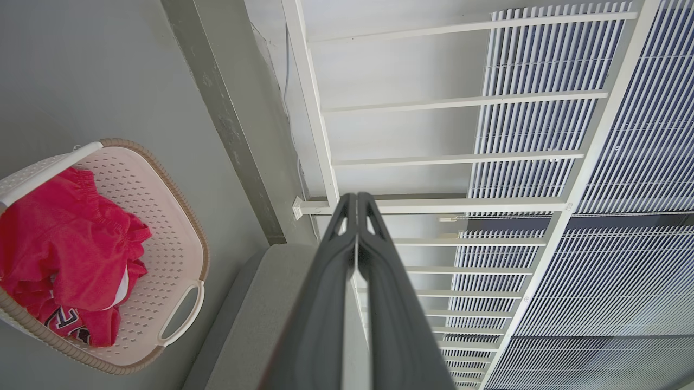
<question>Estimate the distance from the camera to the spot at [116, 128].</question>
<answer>0.460 metres</answer>
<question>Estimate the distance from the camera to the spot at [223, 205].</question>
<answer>0.743 metres</answer>
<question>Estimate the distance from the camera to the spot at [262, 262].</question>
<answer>0.720 metres</answer>
